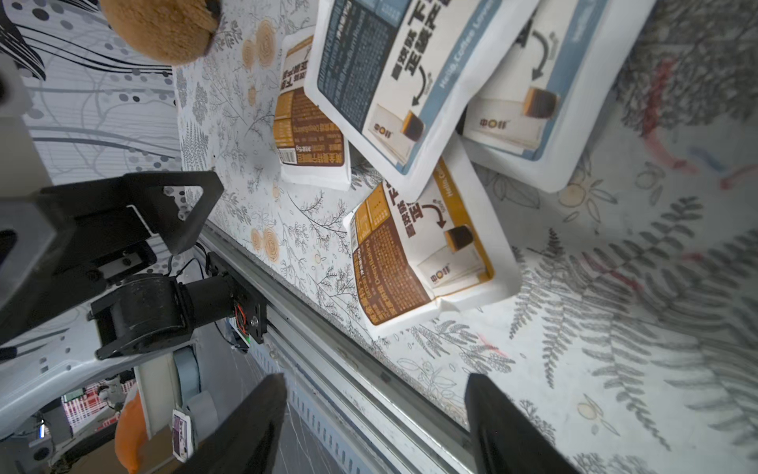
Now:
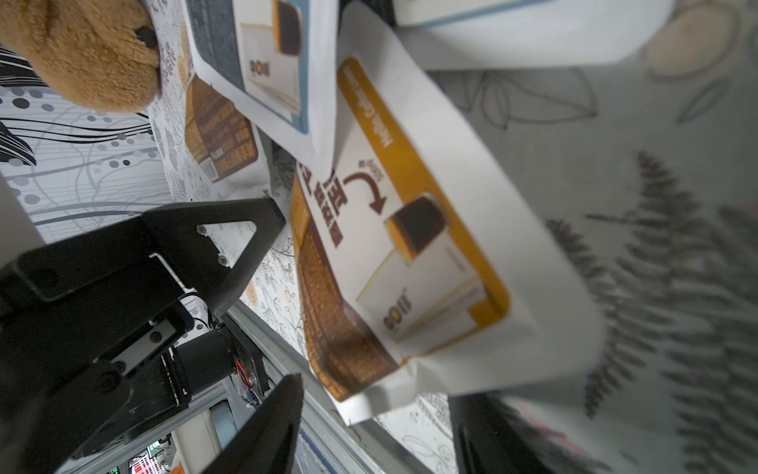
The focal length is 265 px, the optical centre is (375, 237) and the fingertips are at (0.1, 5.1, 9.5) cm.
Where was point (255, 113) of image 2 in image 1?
[365, 148]
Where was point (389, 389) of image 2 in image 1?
[419, 314]
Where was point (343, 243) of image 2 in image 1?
[414, 236]
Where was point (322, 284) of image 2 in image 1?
[390, 254]
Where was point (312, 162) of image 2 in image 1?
[402, 190]
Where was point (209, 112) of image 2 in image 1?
[308, 121]
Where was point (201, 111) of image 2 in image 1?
[299, 117]
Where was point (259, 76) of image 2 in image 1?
[380, 134]
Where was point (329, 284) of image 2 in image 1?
[398, 255]
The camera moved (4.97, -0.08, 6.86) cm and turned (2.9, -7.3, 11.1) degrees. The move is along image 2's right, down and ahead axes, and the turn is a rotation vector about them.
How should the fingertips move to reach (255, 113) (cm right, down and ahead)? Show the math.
Same point in image 1: (365, 148)
Lens distortion: small
Corrected for the turn = (365, 148) rotated by (-2.9, 7.3, -11.1) degrees = (383, 163)
Shift in x = 383 − 255 = 128 px
Pixels from centre = 383 − 375 = 8 px
Depth = (focal length × move right − pixels from centre × move ahead) ÷ shift = (265 × 4.97 − 8 × 6.86) ÷ 128 = (1317.05 − 54.88) ÷ 128 = 1262.17 ÷ 128 = 9.9 cm
Right of the camera ≈ -4.5 cm
Down from the camera ≈ -4.3 cm
From the fingertips = (right, down, depth) − fingertips = (-4.5, -4.3, 9.9) − (0.1, 5.1, 9.5) = (-4.6, -9.4, 0.4) cm
Between the fingers? no
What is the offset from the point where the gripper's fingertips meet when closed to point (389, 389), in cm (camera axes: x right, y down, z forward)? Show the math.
Same point in image 1: (419, 314)
Lens distortion: small
Corrected for the turn = (419, 314) rotated by (-2.9, 7.3, -11.1) degrees = (472, 318)
Shift in x = 472 − 389 = 83 px
Pixels from centre = 472 − 375 = 97 px
Depth = (focal length × move right − pixels from centre × move ahead) ÷ shift = (265 × 4.97 − 97 × 6.86) ÷ 83 = (1317.05 − 665.42) ÷ 83 = 651.63 ÷ 83 = 7.9 cm
Right of the camera ≈ 0.4 cm
Down from the camera ≈ 4.2 cm
From the fingertips = (right, down, depth) − fingertips = (0.4, 4.2, 7.9) − (0.1, 5.1, 9.5) = (0.3, -0.9, -1.6) cm
Between the fingers? maybe
